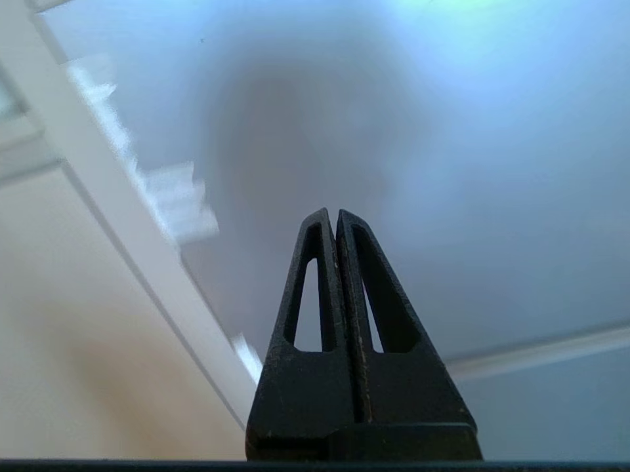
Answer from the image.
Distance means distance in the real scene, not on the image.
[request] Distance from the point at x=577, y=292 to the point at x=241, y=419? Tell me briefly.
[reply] My estimate is 17 inches.
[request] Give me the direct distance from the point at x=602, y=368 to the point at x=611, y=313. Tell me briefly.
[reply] I'd say 2 inches.
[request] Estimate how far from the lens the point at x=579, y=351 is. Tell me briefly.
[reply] Depth: 17 inches.
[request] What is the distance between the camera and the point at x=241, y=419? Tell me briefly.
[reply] Depth: 22 inches.
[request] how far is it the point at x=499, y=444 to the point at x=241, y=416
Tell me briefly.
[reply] They're about 13 inches apart.
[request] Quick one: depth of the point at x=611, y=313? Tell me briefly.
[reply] Looks like 16 inches.
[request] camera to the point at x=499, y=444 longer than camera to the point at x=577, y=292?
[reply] yep
